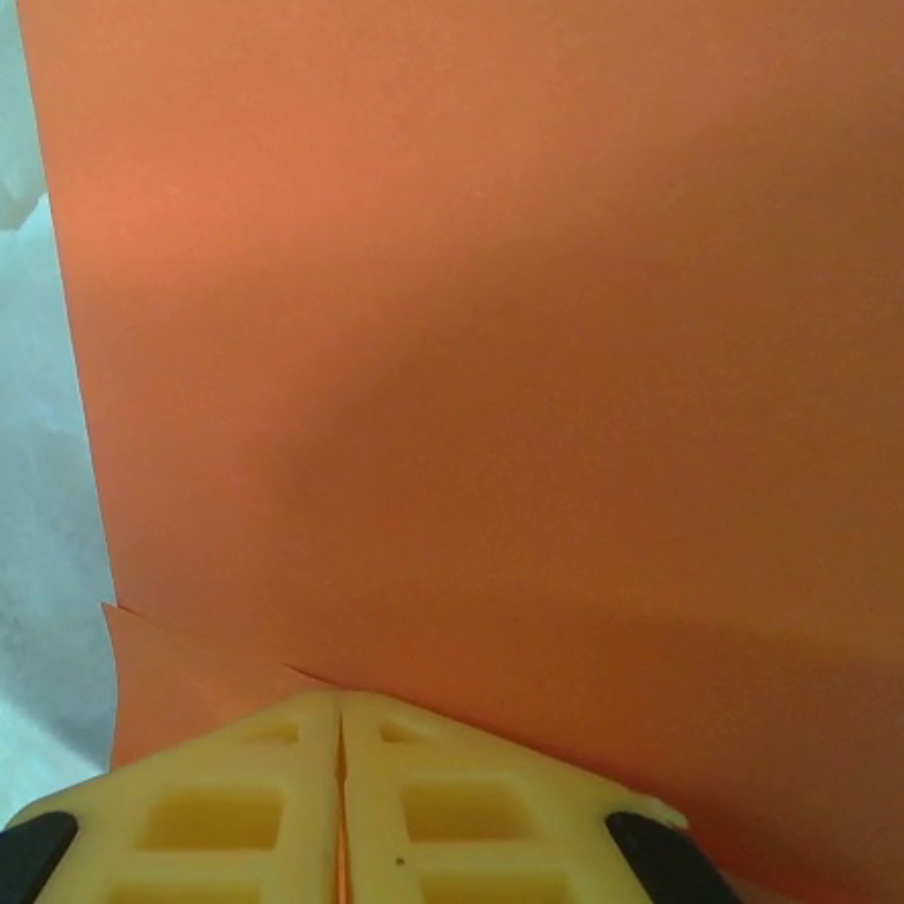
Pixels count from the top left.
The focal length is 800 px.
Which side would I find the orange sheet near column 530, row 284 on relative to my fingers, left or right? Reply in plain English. right
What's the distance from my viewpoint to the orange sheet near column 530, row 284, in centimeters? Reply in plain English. Close to 6 centimetres.
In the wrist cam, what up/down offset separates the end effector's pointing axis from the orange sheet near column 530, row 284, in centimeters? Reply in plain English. Nudge it 6 centimetres up.
